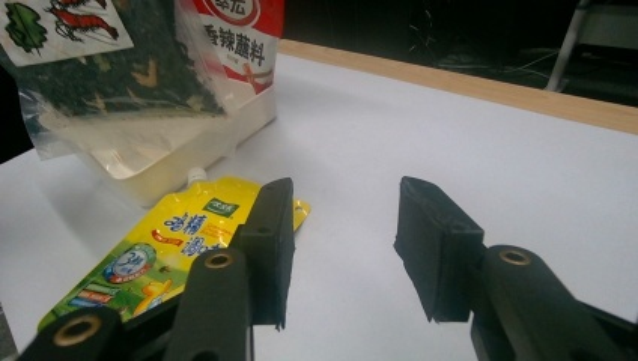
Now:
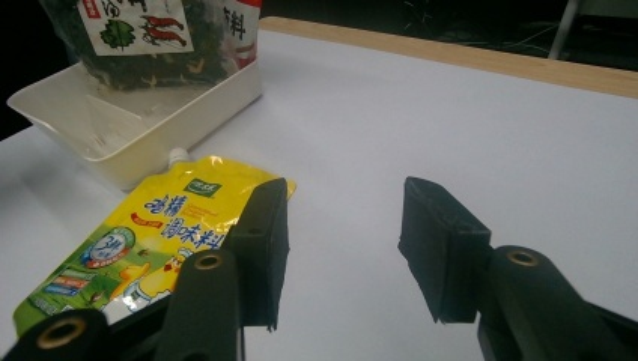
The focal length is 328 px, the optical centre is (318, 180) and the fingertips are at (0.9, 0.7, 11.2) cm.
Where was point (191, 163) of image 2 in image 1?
[209, 182]
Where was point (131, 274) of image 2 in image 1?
[154, 290]
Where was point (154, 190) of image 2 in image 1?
[173, 208]
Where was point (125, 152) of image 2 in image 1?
[148, 170]
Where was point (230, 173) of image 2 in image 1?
[247, 194]
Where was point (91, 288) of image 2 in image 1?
[115, 302]
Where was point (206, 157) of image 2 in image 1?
[224, 177]
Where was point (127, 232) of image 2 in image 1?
[148, 248]
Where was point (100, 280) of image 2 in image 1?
[123, 295]
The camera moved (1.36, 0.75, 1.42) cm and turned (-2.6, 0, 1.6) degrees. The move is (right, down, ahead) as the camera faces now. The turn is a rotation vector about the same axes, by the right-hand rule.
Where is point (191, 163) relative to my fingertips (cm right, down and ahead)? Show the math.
In image 1: (209, 182)
Lens distortion: small
Without the rotation = (209, 182) rotated by (2.6, 0, -1.6) degrees = (209, 170)
Disparity in x = 209 - 191 = 18 px
Pixels from centre = 209 - 318 = -109 px
Depth = (focal length * move right - pixels from centre * move ahead) / disparity = (328 * 1.36 - (-109) * 1.42) / 18 = (446.08 - (-154.78)) / 18 = 600.86 / 18 = 33.4 cm
Right of the camera = (x - centre x) * depth / focal length = (191 - 318) * 33.4 / 328 = -12.9 cm
Down from the camera = (y - centre y) * depth / focal length = (163 - 180) * 33.4 / 328 = -1.7 cm
Offset = (right, down, depth) - fingertips = (-12.9, -1.7, 33.4) - (0.9, 0.7, 11.2) = (-13.8, -2.4, 22.2) cm
Between the fingers? no
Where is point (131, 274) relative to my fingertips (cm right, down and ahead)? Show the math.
In image 1: (154, 290)
Lens distortion: small
Without the rotation = (154, 290) rotated by (2.6, 0, -1.6) degrees = (159, 278)
Disparity in x = 159 - 131 = 28 px
Pixels from centre = 159 - 318 = -159 px
Depth = (focal length * move right - pixels from centre * move ahead) / disparity = (328 * 1.36 - (-159) * 1.42) / 28 = (446.08 - (-225.78)) / 28 = 671.86 / 28 = 24.0 cm
Right of the camera ≈ -13.8 cm
Down from the camera ≈ 7.0 cm
Offset = (right, down, depth) - fingertips = (-13.8, 7.0, 24.0) - (0.9, 0.7, 11.2) = (-14.7, 6.3, 12.8) cm
Between the fingers? no
